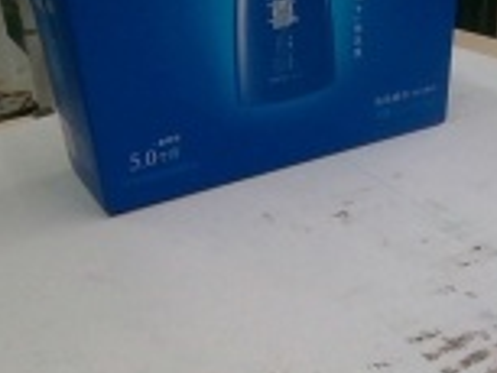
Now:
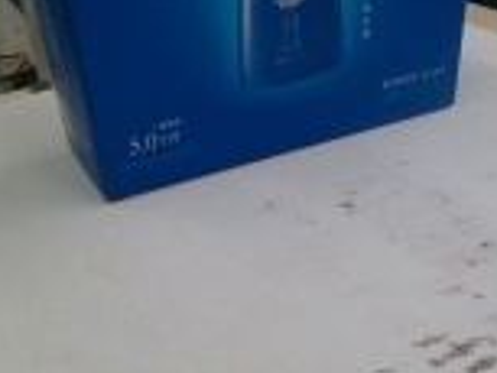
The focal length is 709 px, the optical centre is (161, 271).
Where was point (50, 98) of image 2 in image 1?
[53, 122]
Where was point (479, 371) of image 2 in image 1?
[472, 363]
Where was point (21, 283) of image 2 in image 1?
[24, 292]
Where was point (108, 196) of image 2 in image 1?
[110, 210]
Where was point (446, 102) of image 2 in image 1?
[438, 119]
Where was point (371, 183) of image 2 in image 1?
[366, 194]
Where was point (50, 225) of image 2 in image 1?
[53, 238]
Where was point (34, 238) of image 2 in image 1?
[37, 250]
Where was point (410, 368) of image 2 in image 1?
[405, 361]
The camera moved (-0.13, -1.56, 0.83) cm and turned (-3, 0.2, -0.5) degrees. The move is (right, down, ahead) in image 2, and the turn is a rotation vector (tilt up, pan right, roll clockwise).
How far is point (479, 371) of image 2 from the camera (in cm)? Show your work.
Same point in image 1: (472, 363)
Lens distortion: small
With the camera's turn undone = (472, 363) rotated by (3, -0.2, 0.5) degrees = (467, 328)
Parallax in y = 328 - 371 = -43 px
Pixels from centre = 328 - 271 = 57 px
Depth = (focal length * move down - pixels from centre * move ahead) / parallax = (709 * (-1.56) - 57 * 0.83) / (-43) = (-1106.04 - 47.31) / (-43) = -1153.35 / (-43) = 26.8 cm
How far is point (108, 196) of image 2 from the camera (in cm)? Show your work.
Same point in image 1: (110, 210)
Lens distortion: small
With the camera's turn undone = (110, 210) rotated by (3, -0.2, 0.5) degrees = (108, 172)
Parallax in y = 172 - 196 = -24 px
Pixels from centre = 172 - 271 = -99 px
Depth = (focal length * move down - pixels from centre * move ahead) / parallax = (709 * (-1.56) - (-99) * 0.83) / (-24) = (-1106.04 - (-82.17)) / (-24) = -1023.87 / (-24) = 42.7 cm
